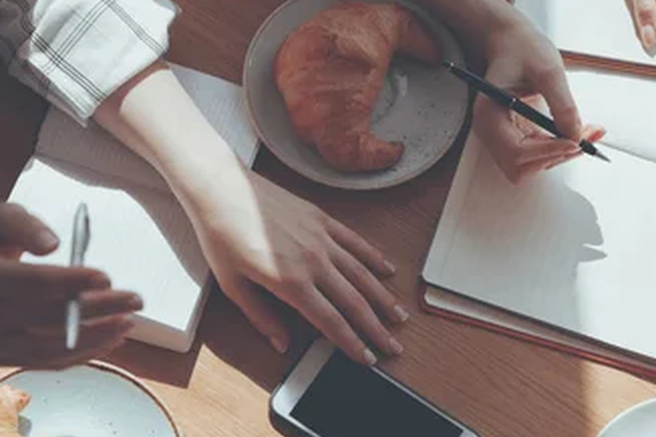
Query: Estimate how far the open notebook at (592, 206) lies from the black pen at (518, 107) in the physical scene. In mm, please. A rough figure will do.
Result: 87
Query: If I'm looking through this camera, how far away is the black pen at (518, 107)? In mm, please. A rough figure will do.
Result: 1133
